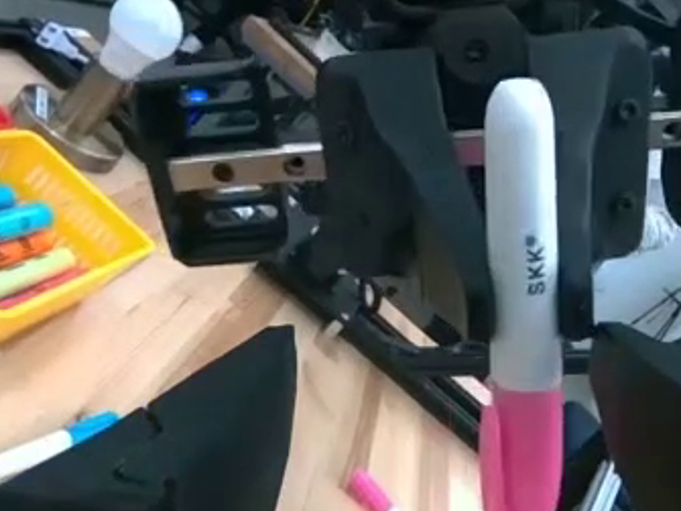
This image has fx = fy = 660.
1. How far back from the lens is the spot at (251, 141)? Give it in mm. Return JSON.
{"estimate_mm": 189}
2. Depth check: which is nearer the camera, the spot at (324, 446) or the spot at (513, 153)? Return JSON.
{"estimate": "spot at (513, 153)"}
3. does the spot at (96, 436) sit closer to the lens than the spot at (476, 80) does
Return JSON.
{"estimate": true}
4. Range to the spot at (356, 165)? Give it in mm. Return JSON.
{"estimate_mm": 159}
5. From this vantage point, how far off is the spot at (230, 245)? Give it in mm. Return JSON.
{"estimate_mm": 198}
